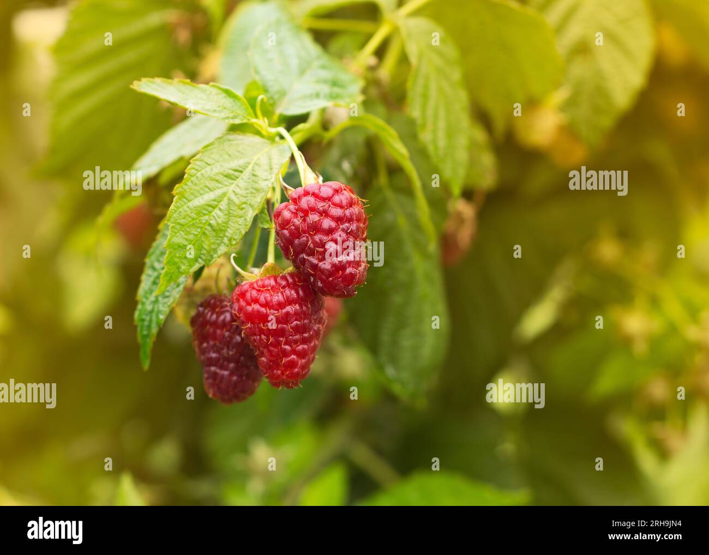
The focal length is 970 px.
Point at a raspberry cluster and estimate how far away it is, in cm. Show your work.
Pixel: (284, 296)
Endpoints: (216, 398), (354, 194)
Size in the image = sqrt((354 - 216)**2 + (398 - 194)**2) = 246 px
Actual size ~ 5.1 cm
Distance = focal length * actual size / size in the image = 970 * 5.1 / 246 = 20.1 cm
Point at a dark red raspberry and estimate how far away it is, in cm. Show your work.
Pixel: (281, 324)
Endpoints: (269, 276), (295, 386)
Size in the image = sqrt((295 - 269)**2 + (386 - 276)**2) = 113 px
Actual size ~ 2.4 cm
Distance = focal length * actual size / size in the image = 970 * 2.4 / 113 = 20.6 cm
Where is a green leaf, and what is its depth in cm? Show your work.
Pixel: (403, 300)
Endpoints: (392, 191), (411, 399)
Size in the image = sqrt((411 - 392)**2 + (399 - 191)**2) = 209 px
Actual size ~ 5.7 cm
Distance = focal length * actual size / size in the image = 970 * 5.7 / 209 = 26.5 cm
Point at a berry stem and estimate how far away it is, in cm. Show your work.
Pixel: (274, 205)
Endpoints: (270, 261), (288, 135)
Size in the image = sqrt((288 - 270)**2 + (261 - 135)**2) = 127 px
Actual size ~ 2.7 cm
Distance = focal length * actual size / size in the image = 970 * 2.7 / 127 = 20.6 cm
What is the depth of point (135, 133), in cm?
29.4
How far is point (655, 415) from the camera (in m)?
0.39
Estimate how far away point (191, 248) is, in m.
0.19
